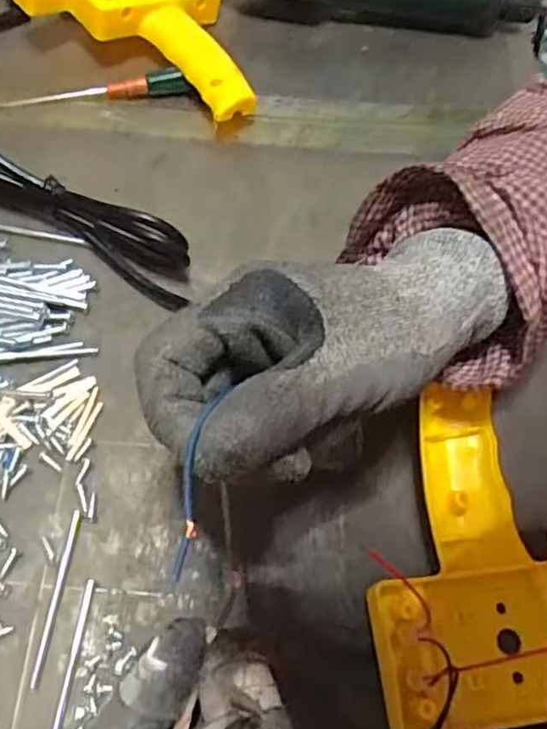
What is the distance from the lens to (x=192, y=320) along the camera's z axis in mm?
211

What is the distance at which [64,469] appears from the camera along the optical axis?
12.37 inches

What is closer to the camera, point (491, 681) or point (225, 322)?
point (225, 322)

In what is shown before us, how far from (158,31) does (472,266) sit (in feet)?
0.91

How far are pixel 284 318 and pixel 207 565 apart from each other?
5.53 inches

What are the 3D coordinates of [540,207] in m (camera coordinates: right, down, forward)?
(0.112, -0.066, 0.283)

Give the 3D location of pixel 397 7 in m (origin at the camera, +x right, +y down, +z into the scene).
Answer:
(0.085, -0.244, 0.449)

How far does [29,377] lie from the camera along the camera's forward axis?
33.2 cm

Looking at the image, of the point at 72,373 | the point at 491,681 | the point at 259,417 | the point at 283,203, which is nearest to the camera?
the point at 259,417

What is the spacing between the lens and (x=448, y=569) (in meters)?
0.29

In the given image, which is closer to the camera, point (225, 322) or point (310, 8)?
point (225, 322)

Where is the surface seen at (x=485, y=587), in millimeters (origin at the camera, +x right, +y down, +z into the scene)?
(93, 98, 301)

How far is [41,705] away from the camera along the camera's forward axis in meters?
0.27

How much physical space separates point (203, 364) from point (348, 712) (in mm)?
168

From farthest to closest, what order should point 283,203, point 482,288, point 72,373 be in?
point 283,203
point 72,373
point 482,288

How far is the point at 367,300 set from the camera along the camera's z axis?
8.87 inches

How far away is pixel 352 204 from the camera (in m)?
0.39

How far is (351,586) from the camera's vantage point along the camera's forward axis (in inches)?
11.96

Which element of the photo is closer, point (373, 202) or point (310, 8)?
point (373, 202)

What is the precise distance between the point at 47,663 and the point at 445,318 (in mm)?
215

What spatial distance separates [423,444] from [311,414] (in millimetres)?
118

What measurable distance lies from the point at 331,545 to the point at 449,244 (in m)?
0.14

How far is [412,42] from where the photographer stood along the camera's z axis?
467 mm
